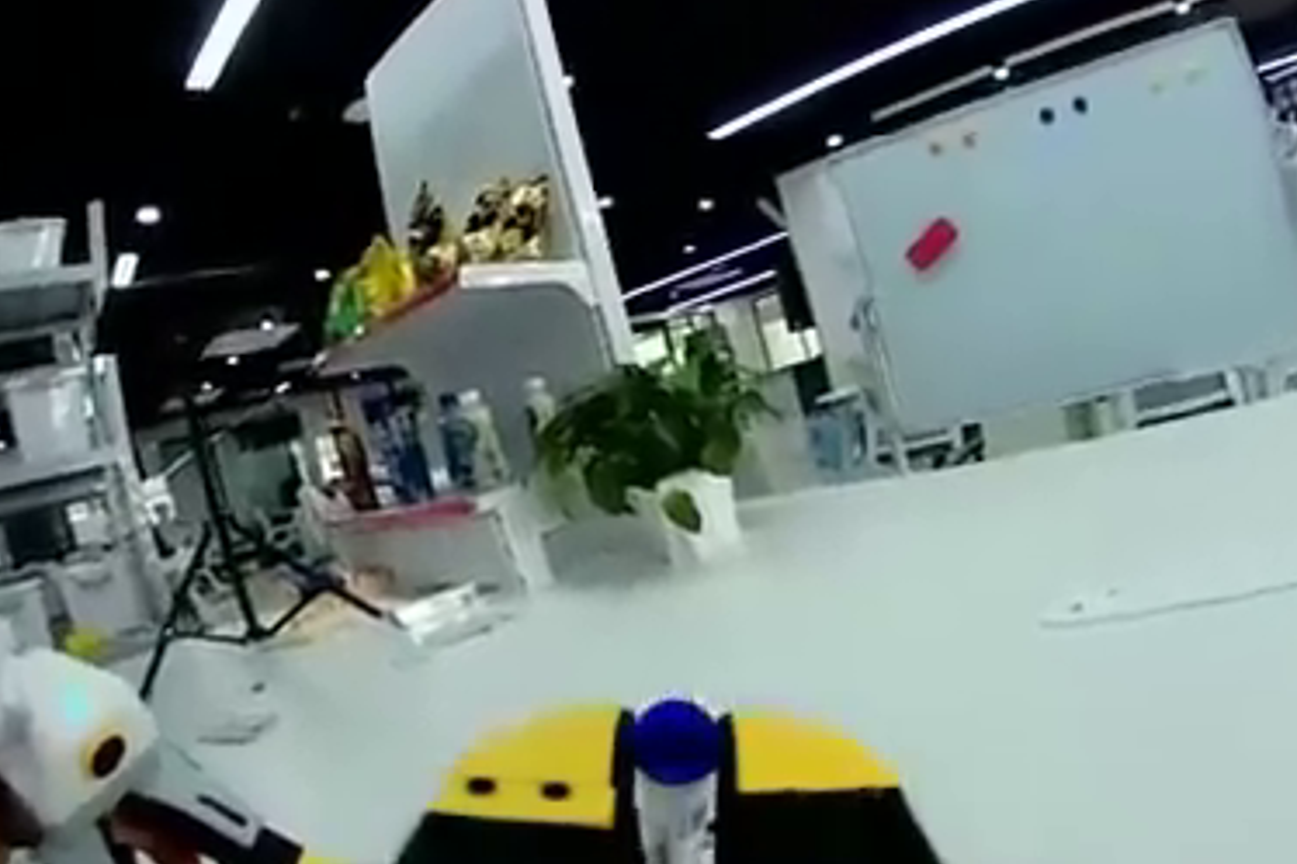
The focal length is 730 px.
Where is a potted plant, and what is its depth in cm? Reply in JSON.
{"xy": [653, 435], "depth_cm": 98.5}
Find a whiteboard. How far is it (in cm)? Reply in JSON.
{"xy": [1128, 251], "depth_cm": 112.4}
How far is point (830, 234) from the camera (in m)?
5.394
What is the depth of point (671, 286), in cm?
546.2
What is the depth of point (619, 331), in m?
1.371
